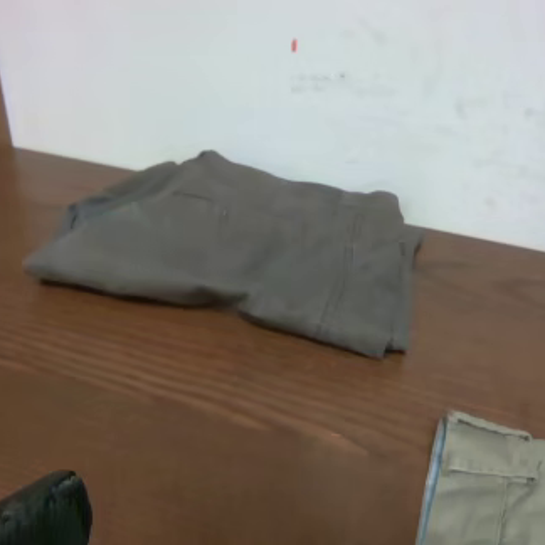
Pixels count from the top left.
To point the jaws dead-on at the khaki cloth at pixel (x=510, y=540), how much should they move horizontally and vertically in the tool frame, in centimetres?
Right: 7.8 centimeters, then down: 14.5 centimeters
